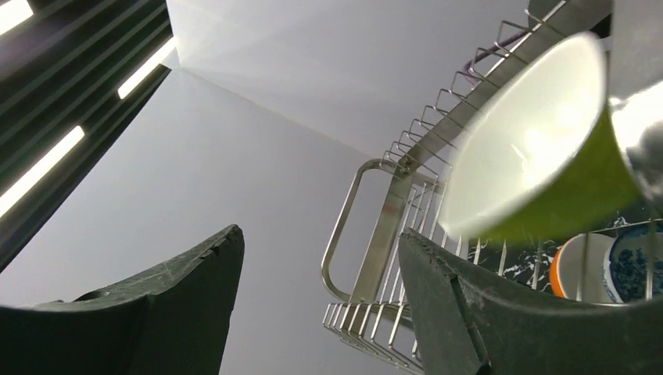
### How far does the blue-patterned bowl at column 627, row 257 sit from the gripper fingertips? In cm, please.
40.6 cm

